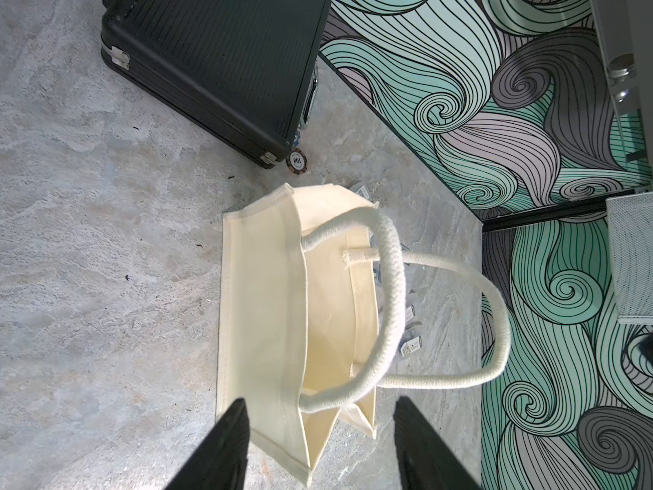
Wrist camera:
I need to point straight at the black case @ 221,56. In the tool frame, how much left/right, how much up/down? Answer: Move the gripper 11.5cm to the left and 13.2cm up.
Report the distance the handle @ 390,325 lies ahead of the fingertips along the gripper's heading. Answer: 4.2cm in the pointing direction.
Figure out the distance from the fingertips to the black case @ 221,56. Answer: Distance is 36.1cm.
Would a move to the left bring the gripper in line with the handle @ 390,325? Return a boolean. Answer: False
